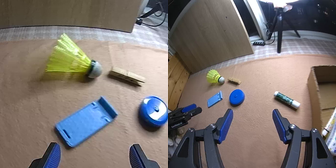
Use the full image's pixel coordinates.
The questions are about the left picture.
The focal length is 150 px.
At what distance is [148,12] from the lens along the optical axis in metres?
0.396

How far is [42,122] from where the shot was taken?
18.6 centimetres

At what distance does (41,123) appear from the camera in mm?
185

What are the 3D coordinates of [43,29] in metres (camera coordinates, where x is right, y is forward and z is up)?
(-0.088, 0.306, 0.120)

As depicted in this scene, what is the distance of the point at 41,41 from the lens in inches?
10.87

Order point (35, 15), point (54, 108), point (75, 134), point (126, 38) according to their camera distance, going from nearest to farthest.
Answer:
1. point (75, 134)
2. point (54, 108)
3. point (35, 15)
4. point (126, 38)

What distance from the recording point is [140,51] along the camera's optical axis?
303 mm

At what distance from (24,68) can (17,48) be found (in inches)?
2.21

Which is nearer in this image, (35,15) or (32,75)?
(32,75)

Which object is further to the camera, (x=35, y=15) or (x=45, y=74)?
(x=35, y=15)

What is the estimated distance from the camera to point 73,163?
0.160 meters

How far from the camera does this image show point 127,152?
0.575ft

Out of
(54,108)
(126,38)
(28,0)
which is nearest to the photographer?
(54,108)

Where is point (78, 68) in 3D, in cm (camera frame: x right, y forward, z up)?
(-0.9, 22.0, 2.3)

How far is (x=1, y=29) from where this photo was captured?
297 mm

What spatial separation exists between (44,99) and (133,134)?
13.4 centimetres

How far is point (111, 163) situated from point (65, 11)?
0.296 meters

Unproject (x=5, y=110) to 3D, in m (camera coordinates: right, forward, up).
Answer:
(-0.110, 0.187, -0.033)

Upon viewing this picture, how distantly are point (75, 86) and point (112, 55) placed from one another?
0.340ft

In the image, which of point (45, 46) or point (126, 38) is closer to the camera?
point (45, 46)

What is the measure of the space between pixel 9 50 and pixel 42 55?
0.067m

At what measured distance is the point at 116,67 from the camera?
245 millimetres

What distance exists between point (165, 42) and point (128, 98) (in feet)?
0.802
